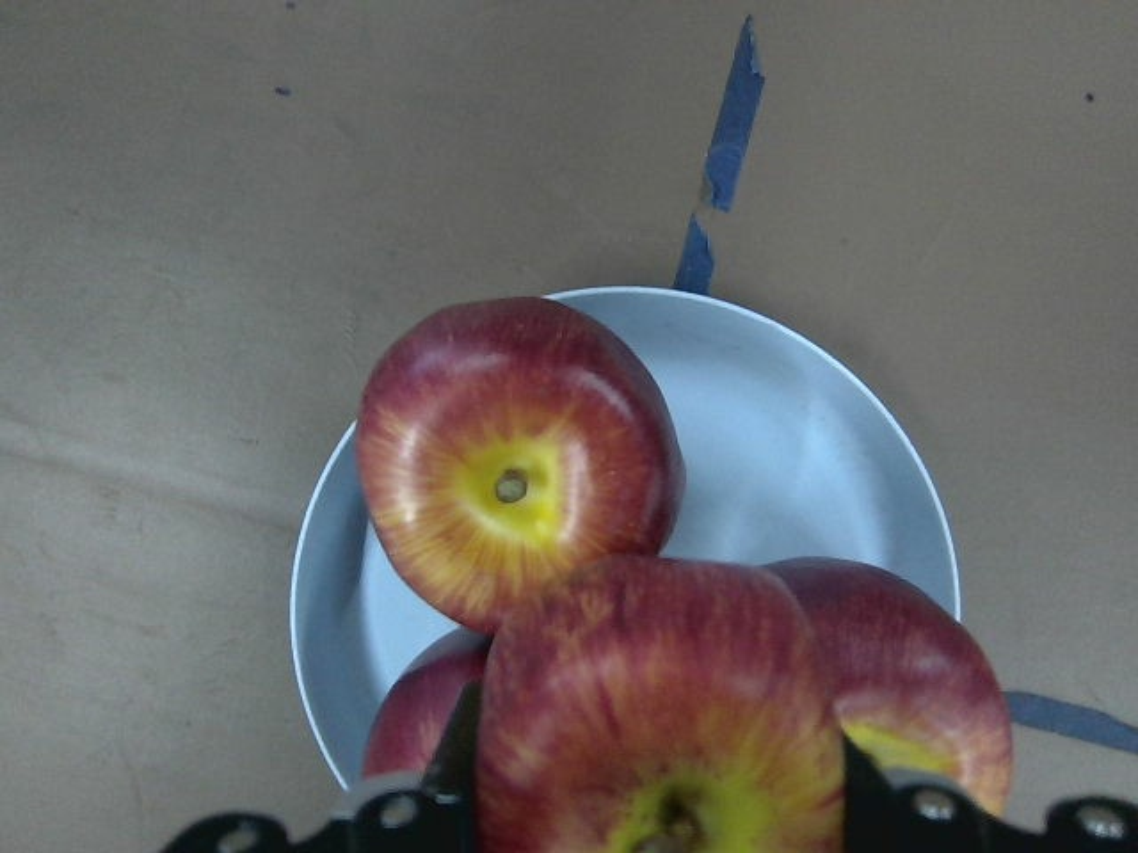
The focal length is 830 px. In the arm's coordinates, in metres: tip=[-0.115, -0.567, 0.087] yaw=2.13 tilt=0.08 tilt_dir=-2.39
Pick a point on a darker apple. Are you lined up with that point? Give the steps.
Darker apple: at (520, 461)
Where the gripper would land: (634, 726)
Error right in the picture ≈ -0.022 m
Error up in the picture ≈ 0.052 m
Picture right, in the arm's axes = (cos(yaw), sin(yaw)) = (cos(2.13), sin(2.13)) = (-0.531, 0.848)
Picture up, in the arm's axes = (-sin(yaw), cos(yaw)) = (-0.848, -0.531)
Move = error right * picture right + error up * picture up = -0.022 * (-0.531, 0.848) + 0.052 * (-0.848, -0.531) = (-0.032, -0.046) m
Target = tip + move = (-0.115, -0.567) + (-0.032, -0.046) = (-0.147, -0.613) m
Length of the move = sqrt((-0.032)^2 + (-0.046)^2) = 0.056 m
Lined up (within 0.02 m)? 0.056 >= 0.02, so no
